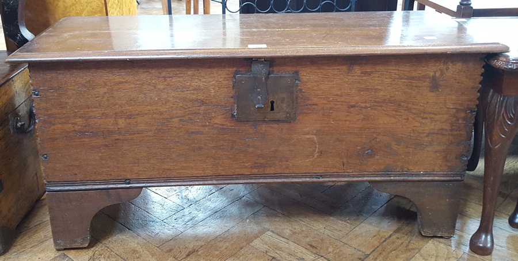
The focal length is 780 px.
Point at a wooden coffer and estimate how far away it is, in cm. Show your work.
Location: (253, 102)
Opposite edges: (35, 105), (477, 95)
Apparent span = sqrt((477 - 35)^2 + (105 - 95)^2) = 442 px
Actual span: about 103.6 cm
Depth = focal length * actual span / apparent span = 780 * 103.6 / 442 = 182.8 cm
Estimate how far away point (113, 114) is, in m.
1.814
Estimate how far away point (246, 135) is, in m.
1.862
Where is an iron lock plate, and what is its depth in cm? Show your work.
Location: (265, 95)
Opposite edges: (235, 91), (296, 97)
Apparent span = sqrt((296 - 235)^2 + (97 - 91)^2) = 61 px
Actual span: about 14.0 cm
Depth = focal length * actual span / apparent span = 780 * 14.0 / 61 = 179.0 cm
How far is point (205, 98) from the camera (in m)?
1.815
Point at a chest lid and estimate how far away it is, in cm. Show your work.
Location: (252, 35)
Opposite edges: (7, 60), (504, 46)
Apparent span = sqrt((504 - 7)^2 + (60 - 46)^2) = 497 px
Actual span: about 118.2 cm
Depth = focal length * actual span / apparent span = 780 * 118.2 / 497 = 185.5 cm
